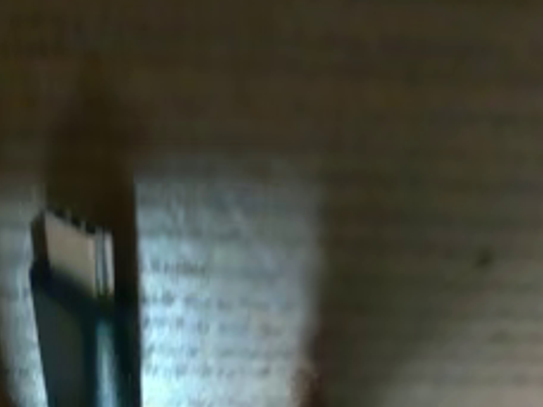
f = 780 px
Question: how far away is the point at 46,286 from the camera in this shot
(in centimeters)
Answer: 7.4

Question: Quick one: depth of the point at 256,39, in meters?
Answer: 0.066

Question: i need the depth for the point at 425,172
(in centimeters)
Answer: 7.7

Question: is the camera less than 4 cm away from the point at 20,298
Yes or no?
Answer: No

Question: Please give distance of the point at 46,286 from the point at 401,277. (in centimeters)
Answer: 3.6

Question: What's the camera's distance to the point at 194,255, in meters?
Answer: 0.077

